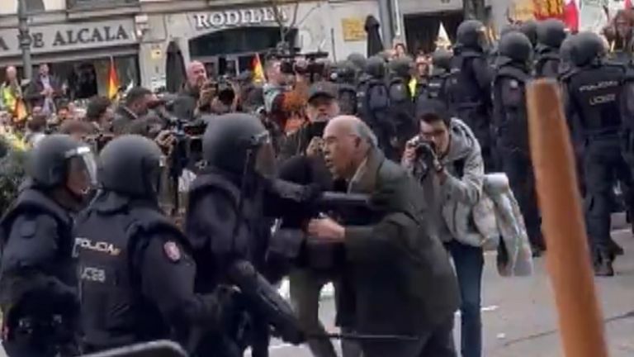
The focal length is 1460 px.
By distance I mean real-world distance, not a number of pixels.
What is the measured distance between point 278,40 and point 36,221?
2924 cm

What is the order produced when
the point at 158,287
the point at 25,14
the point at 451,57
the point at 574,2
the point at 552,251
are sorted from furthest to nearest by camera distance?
1. the point at 25,14
2. the point at 574,2
3. the point at 451,57
4. the point at 158,287
5. the point at 552,251

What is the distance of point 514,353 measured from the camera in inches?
348

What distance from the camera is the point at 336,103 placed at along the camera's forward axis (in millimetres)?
8070

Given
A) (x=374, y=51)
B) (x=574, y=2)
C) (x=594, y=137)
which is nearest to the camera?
(x=594, y=137)

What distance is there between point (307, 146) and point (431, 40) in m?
30.1

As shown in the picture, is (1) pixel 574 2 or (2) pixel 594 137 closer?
(2) pixel 594 137

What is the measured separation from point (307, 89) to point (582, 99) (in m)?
2.16

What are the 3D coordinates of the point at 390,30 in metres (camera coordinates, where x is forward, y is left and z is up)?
(30.94, -1.56, 3.11)

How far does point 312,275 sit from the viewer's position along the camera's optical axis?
20.7 ft

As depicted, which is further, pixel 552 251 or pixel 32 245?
pixel 32 245

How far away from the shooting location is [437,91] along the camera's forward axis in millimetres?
13984

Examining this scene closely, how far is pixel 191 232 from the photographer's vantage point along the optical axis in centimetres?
566

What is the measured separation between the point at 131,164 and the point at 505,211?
258cm

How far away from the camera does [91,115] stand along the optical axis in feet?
44.0

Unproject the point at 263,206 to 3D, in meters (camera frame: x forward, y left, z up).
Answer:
(5.94, 0.22, -0.11)

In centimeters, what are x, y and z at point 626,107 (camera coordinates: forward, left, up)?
(1080, -229, 52)

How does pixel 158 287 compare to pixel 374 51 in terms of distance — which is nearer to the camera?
pixel 158 287

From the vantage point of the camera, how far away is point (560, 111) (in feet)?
8.30

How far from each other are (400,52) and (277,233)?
1239cm

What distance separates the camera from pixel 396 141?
1555 centimetres

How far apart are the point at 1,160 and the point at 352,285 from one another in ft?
24.5

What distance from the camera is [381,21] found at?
31.4 m
